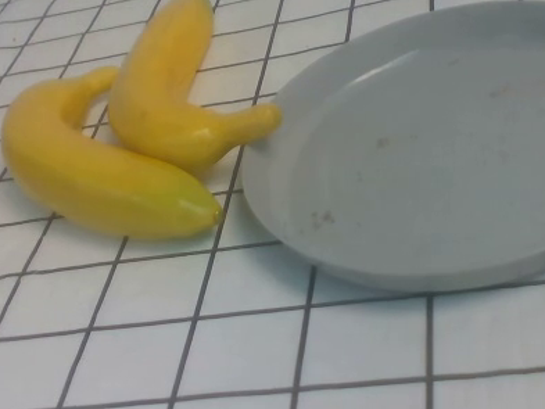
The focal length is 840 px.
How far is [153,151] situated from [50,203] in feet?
0.192

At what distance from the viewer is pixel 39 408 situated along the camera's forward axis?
0.339 meters

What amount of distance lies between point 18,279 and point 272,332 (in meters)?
0.146

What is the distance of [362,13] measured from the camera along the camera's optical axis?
1.657ft

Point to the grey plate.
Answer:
[473,149]

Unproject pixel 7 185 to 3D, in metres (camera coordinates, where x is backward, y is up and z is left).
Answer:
(-0.478, 0.011, 0.147)

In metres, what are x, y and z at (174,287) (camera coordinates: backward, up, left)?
(-0.370, -0.036, 0.043)

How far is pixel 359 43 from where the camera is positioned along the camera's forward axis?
0.437 metres

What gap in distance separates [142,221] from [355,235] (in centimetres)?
9.8

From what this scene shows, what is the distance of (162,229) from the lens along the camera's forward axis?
38.0 centimetres

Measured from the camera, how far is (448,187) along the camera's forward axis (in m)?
0.357

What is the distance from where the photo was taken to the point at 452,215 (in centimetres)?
34.3

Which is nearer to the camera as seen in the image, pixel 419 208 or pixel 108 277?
pixel 419 208

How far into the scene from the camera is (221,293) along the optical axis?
357 mm

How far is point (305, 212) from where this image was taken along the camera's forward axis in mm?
377

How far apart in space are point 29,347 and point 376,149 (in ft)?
0.586

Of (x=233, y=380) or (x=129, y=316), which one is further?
(x=129, y=316)

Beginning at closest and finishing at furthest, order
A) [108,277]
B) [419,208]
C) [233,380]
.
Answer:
1. [233,380]
2. [419,208]
3. [108,277]
